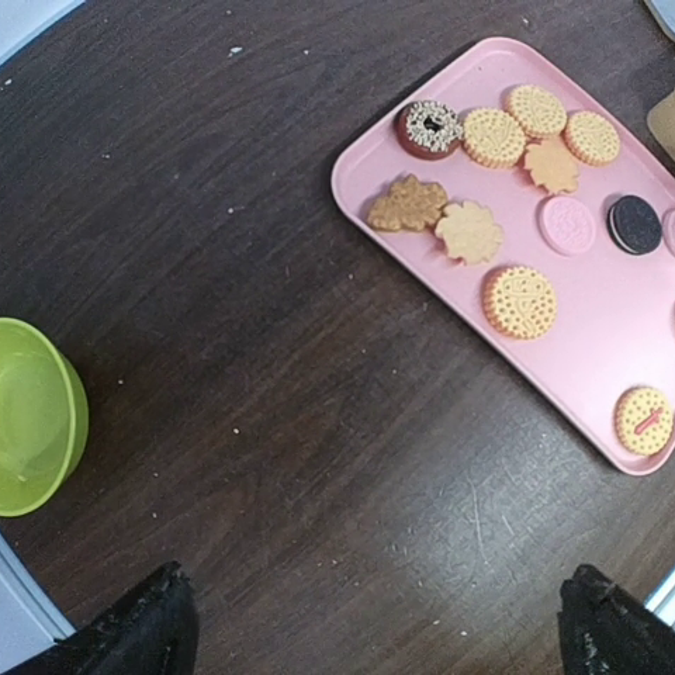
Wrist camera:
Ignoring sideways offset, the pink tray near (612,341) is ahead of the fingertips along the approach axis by 219 mm.
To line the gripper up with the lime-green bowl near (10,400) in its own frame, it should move 240 mm left and 43 mm down.
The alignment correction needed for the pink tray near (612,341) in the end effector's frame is 164 mm right and 31 mm down.
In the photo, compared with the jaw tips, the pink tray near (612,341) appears higher.
